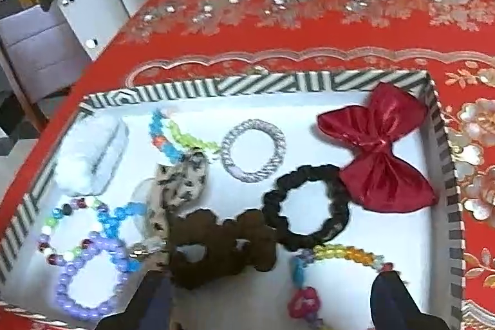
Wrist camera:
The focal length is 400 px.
Operator: If the brown scrunchie seen at (x=220, y=239) stays put, which way does the red bow go to reach it, right or left?
(A) left (B) right
Robot: A
Operator: From the viewpoint of the camera, is the black scrunchie seen at (x=302, y=175) to the right or left of the brown scrunchie seen at (x=220, y=239)?
(A) left (B) right
Robot: B
Operator: The black scrunchie seen at (x=302, y=175) wider than 0.026 m?
(A) Yes (B) No
Robot: A
Operator: As seen in the frame, should the red bow be carried up or down to reach the brown scrunchie seen at (x=220, y=239)?
(A) down (B) up
Robot: A
Operator: If the brown scrunchie seen at (x=220, y=239) were slid to the black scrunchie seen at (x=302, y=175), which way would it move in the image, down or up?
(A) down (B) up
Robot: B
